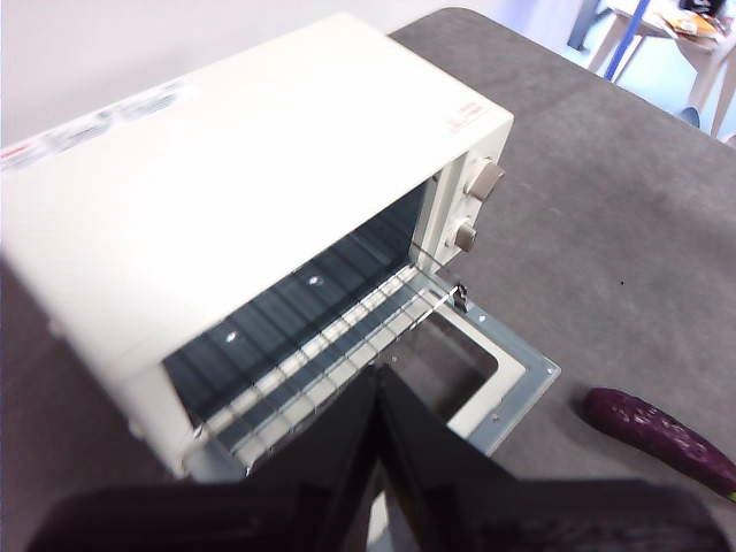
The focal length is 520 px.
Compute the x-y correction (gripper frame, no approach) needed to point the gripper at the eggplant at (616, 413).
Right by 215 mm and down by 210 mm
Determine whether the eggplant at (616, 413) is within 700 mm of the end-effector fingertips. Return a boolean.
True
